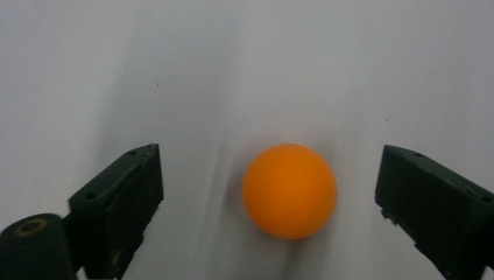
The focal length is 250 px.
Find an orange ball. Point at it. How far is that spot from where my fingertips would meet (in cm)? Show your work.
Where the fingertips would meet: pixel (268, 156), depth ≈ 11.4 cm
Orange ball: pixel (289, 180), depth ≈ 9.7 cm
Ahead = object depth - fingertip depth = 9.7 - 11.4 = -1.7 cm
Right of the fingertips ≈ 0.7 cm
Down from the fingertips ≈ 0.8 cm
Distance = sqrt(ahead^2 + right^2 + down^2) = sqrt((-1.7)^2 + 0.7^2 + 0.8^2) = 2.0 cm
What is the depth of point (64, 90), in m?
0.15
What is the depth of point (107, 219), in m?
0.06
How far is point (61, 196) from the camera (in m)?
0.14
